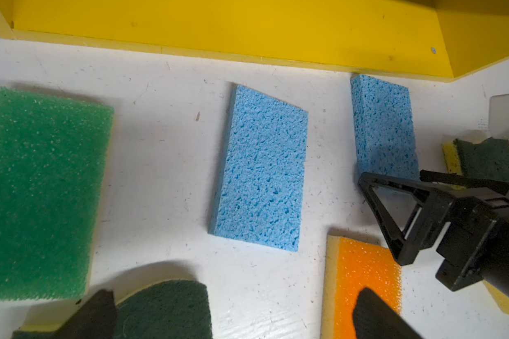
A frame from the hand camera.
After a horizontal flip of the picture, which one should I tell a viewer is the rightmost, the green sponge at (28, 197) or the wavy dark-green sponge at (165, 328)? the green sponge
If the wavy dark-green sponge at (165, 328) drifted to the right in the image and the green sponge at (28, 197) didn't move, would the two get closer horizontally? no
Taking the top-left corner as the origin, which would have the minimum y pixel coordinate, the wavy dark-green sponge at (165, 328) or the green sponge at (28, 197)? the green sponge
